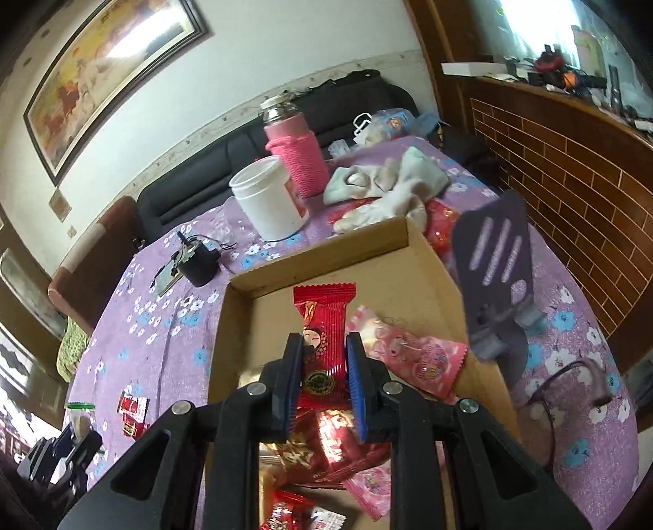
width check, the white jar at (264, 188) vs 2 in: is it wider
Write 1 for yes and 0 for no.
1
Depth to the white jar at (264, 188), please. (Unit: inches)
Approximately 12.2 in.
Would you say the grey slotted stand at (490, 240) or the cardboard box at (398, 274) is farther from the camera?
The cardboard box.
